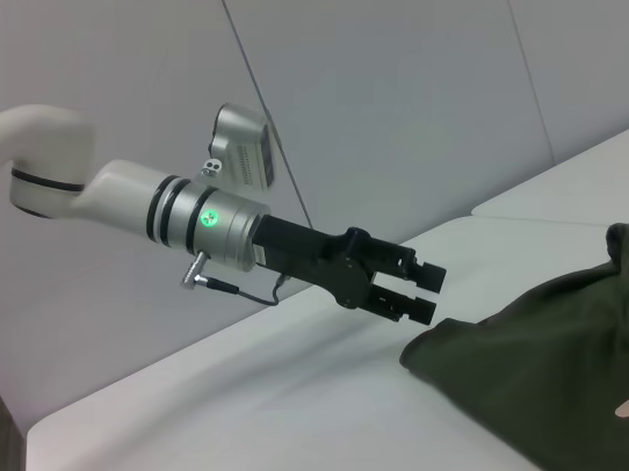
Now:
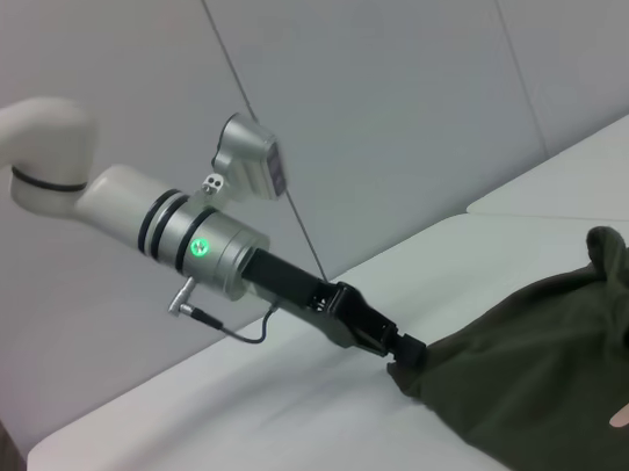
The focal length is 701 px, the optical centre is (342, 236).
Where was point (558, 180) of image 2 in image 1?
[565, 186]
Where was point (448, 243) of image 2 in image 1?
[453, 243]
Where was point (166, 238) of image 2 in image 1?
[175, 217]
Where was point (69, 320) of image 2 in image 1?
[74, 302]
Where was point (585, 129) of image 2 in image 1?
[593, 138]
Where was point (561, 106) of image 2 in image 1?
[570, 113]
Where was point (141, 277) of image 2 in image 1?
[147, 263]
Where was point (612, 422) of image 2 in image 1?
[617, 412]
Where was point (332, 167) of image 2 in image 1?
[341, 163]
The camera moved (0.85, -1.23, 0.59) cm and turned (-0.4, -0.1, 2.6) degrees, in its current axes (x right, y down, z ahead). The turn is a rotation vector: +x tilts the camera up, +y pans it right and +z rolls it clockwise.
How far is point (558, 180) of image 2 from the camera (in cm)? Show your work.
Match in image 1: (565, 186)
Lens distortion: small
Corrected for the turn = (565, 186) rotated by (0.4, 0.1, -2.6) degrees = (564, 171)
Disparity in y = 171 - 180 = -9 px, too small to triangulate
Depth ≈ 89.8 cm
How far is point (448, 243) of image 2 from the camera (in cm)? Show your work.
Match in image 1: (453, 243)
Lens distortion: small
Corrected for the turn = (453, 243) rotated by (0.4, 0.1, -2.6) degrees = (454, 233)
Disparity in y = 233 - 243 = -10 px
Pixels from centre = 233 - 236 = -3 px
Depth = (focal length * move down - pixels from centre * move ahead) / disparity = (701 * (-1.23) - (-3) * 0.59) / (-10) = (-862.23 - (-1.77)) / (-10) = -860.46 / (-10) = 86.0 cm
